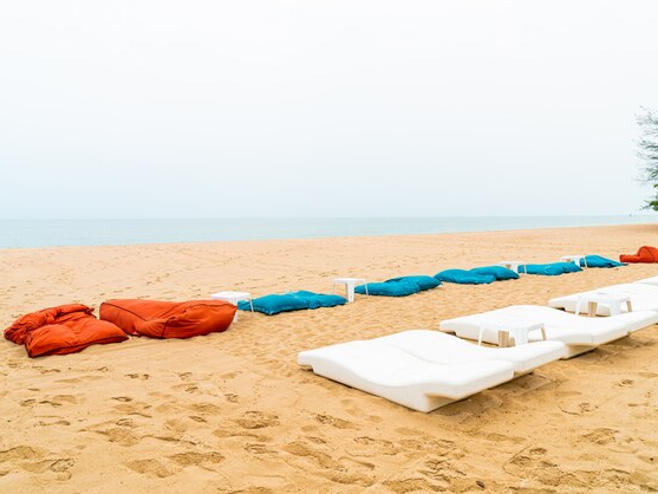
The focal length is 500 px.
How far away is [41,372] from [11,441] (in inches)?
60.9

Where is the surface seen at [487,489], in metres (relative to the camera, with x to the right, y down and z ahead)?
(0.80, 1.22, 2.52)

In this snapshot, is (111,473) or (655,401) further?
(655,401)

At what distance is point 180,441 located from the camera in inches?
118

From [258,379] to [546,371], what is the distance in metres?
2.51

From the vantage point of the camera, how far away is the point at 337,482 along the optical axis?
8.47 feet

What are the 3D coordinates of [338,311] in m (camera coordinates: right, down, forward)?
(0.14, 0.95, 7.29)

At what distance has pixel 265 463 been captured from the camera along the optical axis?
2.76 meters

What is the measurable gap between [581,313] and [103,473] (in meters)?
6.10

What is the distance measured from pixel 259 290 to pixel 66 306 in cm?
427

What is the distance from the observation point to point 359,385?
3.86 meters

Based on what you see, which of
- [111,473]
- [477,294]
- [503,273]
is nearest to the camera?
[111,473]

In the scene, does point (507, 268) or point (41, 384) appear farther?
point (507, 268)

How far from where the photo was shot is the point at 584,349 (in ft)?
15.4

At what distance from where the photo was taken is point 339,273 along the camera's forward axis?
1230cm

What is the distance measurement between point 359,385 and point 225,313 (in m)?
2.65

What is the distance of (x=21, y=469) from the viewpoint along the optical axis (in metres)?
2.63

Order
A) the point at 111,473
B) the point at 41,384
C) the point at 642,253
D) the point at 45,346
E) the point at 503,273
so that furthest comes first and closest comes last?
1. the point at 642,253
2. the point at 503,273
3. the point at 45,346
4. the point at 41,384
5. the point at 111,473

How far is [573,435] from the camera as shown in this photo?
10.4ft

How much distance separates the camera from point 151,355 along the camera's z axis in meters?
5.03

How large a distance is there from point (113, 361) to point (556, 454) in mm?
3897

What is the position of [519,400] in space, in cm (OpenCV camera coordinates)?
(142, 114, 374)

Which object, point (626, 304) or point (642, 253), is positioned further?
point (642, 253)
